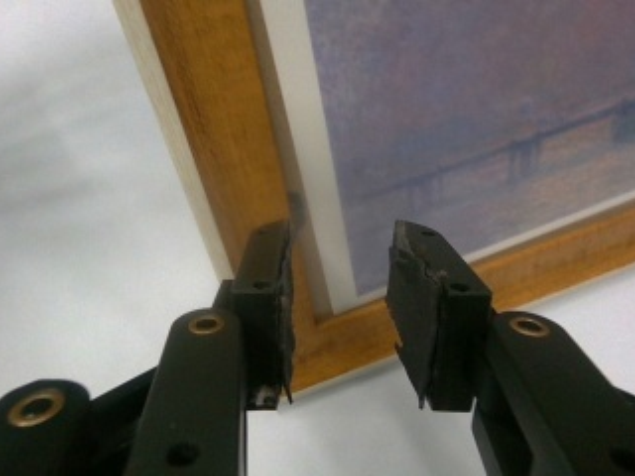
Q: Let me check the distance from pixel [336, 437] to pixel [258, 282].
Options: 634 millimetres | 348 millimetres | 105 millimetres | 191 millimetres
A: 105 millimetres
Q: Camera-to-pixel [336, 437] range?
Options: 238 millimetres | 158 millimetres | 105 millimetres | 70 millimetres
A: 158 millimetres
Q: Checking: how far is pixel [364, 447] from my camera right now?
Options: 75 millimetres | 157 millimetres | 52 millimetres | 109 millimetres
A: 157 millimetres
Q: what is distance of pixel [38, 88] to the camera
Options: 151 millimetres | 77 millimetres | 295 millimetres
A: 295 millimetres
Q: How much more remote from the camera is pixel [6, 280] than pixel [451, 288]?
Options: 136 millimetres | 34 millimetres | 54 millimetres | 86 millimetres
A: 136 millimetres
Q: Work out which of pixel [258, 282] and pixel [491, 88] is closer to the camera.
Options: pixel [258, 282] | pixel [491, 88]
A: pixel [258, 282]
